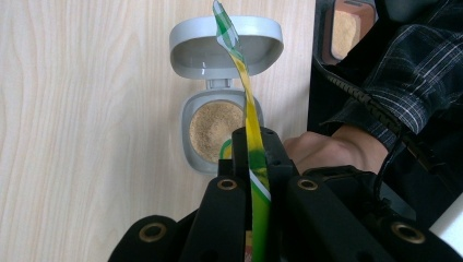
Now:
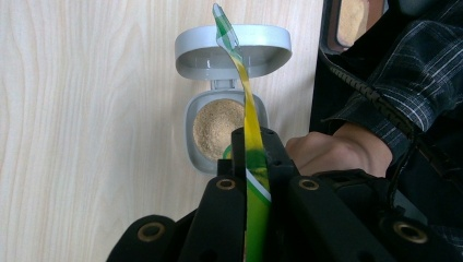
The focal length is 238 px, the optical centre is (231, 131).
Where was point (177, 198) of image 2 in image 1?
[174, 205]
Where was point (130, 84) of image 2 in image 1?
[128, 91]
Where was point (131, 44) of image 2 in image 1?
[129, 52]
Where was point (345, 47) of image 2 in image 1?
[340, 60]
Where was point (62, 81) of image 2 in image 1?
[61, 88]
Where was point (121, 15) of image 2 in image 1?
[120, 25]
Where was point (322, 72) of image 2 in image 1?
[318, 79]
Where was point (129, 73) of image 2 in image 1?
[127, 80]
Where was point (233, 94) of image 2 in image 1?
[229, 94]
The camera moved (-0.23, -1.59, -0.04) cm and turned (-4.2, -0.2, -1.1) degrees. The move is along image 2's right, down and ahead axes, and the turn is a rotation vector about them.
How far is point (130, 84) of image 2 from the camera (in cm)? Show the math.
Match in image 1: (128, 91)
Lens distortion: small
With the camera's turn undone = (128, 91) rotated by (4.2, 0.2, 1.1) degrees = (128, 71)
Disparity in y = 71 - 84 = -13 px
Pixels from centre = 71 - 131 = -60 px
Depth = (focal length * move down - pixels from centre * move ahead) / disparity = (238 * (-1.59) - (-60) * (-0.04)) / (-13) = (-378.42 - 2.4) / (-13) = -380.82 / (-13) = 29.3 cm
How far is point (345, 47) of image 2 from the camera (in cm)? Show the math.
Match in image 1: (340, 60)
Lens distortion: small
With the camera's turn undone = (340, 60) rotated by (4.2, 0.2, 1.1) degrees = (345, 43)
Disparity in y = 43 - 47 = -4 px, too small to triangulate
Depth by eye: about 95.8 cm
